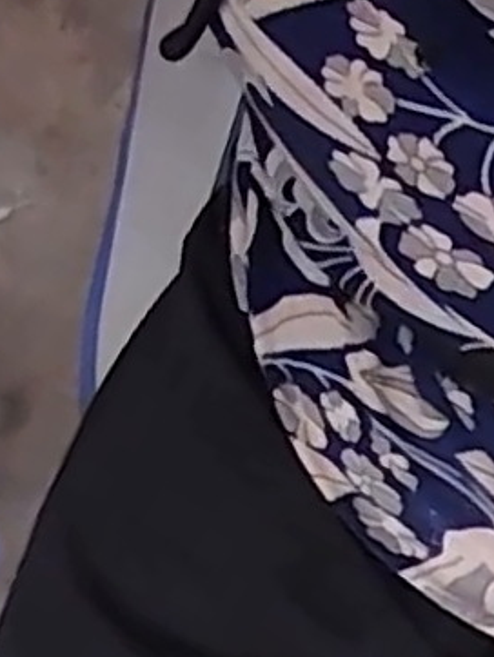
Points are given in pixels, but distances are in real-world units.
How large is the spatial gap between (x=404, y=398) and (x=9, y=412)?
578 millimetres

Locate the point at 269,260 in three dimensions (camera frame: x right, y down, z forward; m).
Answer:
(0.007, -0.022, 0.353)

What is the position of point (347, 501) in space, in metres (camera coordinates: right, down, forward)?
(0.032, 0.054, 0.348)

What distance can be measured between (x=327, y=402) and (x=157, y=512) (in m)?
0.092

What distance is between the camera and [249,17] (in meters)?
0.268

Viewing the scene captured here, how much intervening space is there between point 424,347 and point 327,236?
4.3 centimetres

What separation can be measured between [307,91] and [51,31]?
2.532 ft

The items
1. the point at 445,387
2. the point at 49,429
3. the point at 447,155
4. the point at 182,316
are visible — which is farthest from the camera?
the point at 49,429

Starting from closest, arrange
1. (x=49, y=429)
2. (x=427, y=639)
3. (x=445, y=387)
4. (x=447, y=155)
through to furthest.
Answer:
(x=447, y=155), (x=445, y=387), (x=427, y=639), (x=49, y=429)

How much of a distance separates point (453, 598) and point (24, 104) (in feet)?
2.322

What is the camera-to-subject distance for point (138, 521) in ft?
1.307

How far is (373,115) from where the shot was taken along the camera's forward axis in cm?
25.2

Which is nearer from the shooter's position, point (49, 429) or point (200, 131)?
point (200, 131)

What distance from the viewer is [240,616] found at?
377mm

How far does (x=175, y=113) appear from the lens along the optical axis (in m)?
0.565

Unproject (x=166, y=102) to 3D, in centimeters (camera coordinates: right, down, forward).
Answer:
(-4.1, -11.6, 56.6)

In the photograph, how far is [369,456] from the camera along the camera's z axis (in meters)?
0.332

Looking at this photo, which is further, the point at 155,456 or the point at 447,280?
the point at 155,456

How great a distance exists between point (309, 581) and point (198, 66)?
0.289m

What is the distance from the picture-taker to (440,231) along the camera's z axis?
260 millimetres

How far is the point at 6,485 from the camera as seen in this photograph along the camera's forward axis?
0.828 metres

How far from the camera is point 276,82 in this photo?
0.272 m

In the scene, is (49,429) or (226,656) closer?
(226,656)
